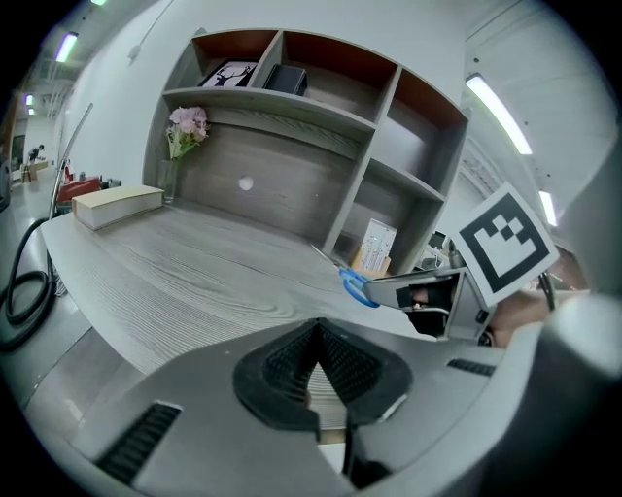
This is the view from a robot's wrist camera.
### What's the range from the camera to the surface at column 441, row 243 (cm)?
It's roughly 215.8 cm from the lens.

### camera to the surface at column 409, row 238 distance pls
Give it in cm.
The camera is 41.9 cm from the surface at column 409, row 238.

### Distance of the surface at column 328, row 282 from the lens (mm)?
About 288 mm.

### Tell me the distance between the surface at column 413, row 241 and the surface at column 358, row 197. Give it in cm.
That's roughly 21.9 cm.

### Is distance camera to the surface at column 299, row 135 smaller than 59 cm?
yes

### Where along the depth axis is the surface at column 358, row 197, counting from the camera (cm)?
Its depth is about 43.8 cm.

